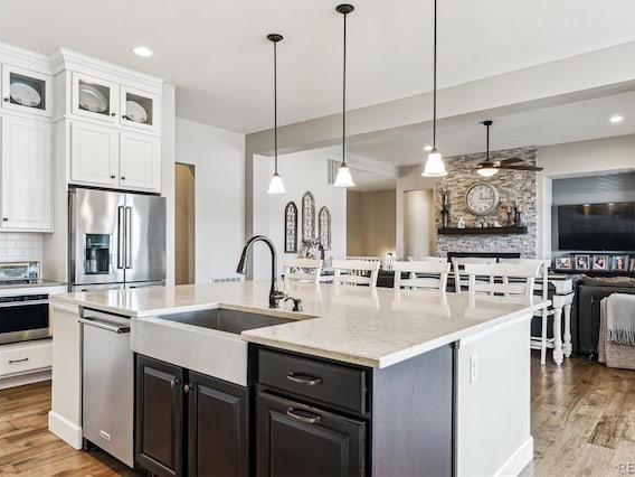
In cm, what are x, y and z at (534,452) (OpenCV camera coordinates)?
(126, 124, 257)

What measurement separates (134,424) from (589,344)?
4.61m

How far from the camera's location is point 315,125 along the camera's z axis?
5707 millimetres

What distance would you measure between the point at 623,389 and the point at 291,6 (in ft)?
13.3

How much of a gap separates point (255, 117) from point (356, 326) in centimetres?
448

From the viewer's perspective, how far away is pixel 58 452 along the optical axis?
2580 millimetres

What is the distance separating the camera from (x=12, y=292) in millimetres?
3682

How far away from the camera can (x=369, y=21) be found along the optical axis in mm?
3269

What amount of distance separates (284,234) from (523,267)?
14.8 feet

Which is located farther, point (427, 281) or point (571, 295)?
point (571, 295)

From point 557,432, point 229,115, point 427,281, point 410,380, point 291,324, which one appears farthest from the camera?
point 229,115

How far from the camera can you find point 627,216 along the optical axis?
299 inches

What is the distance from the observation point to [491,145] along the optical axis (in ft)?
25.1

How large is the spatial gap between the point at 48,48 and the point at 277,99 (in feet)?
7.10

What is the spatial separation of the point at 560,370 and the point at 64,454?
4.20 m

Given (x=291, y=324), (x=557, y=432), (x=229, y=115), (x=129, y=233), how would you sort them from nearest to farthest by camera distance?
(x=291, y=324) → (x=557, y=432) → (x=129, y=233) → (x=229, y=115)

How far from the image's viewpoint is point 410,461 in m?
1.50

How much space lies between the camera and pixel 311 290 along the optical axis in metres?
3.14

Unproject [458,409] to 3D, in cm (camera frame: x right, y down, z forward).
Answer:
(57, 68, 179)

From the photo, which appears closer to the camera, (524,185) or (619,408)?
(619,408)

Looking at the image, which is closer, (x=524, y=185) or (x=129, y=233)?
(x=129, y=233)

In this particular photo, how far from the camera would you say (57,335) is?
282cm

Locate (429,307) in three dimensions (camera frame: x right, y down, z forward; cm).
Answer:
(58, 35, 230)
